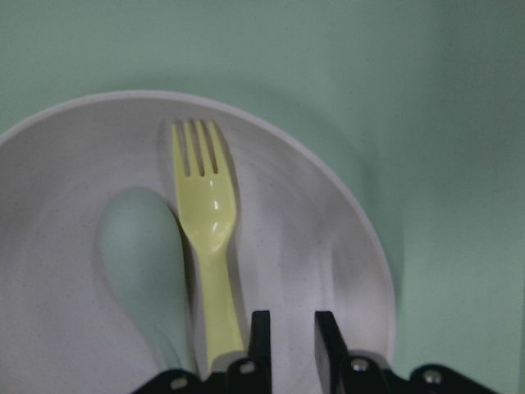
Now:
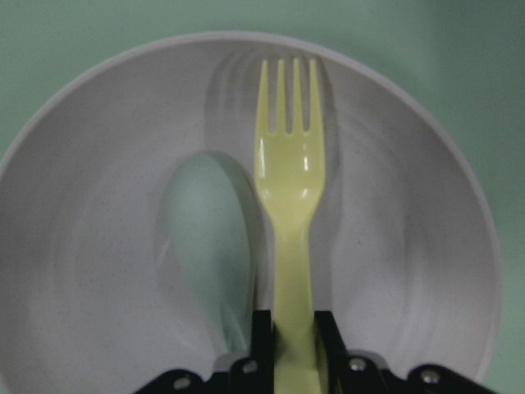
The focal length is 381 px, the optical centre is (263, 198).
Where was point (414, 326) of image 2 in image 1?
hidden
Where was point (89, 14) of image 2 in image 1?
[19, 66]
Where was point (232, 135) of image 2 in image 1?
[157, 173]
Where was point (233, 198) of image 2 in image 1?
[159, 230]
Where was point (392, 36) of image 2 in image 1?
[297, 80]
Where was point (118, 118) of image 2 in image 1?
[48, 163]
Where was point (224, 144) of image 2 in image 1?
[150, 180]
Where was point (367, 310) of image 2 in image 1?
[290, 323]
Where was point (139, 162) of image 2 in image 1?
[74, 199]
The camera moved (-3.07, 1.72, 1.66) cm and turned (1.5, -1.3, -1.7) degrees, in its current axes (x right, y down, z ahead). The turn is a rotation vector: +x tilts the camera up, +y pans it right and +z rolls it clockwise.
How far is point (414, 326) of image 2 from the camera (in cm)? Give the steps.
In image 1: hidden, so can't triangulate
Depth by eye ≈ 17.1 cm
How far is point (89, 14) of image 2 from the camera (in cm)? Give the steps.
In image 1: (19, 66)
Lens distortion: small
Corrected for the turn = (19, 66) rotated by (-1.5, 1.3, 1.7) degrees = (37, 72)
Parallax in y = 72 - 14 = 58 px
Pixels from centre = 72 - 198 = -126 px
Depth = (focal length * move down - pixels from centre * move ahead) / parallax = (381 * 1.72 - (-126) * 1.66) / 58 = (655.32 - (-209.16)) / 58 = 864.48 / 58 = 14.9 cm
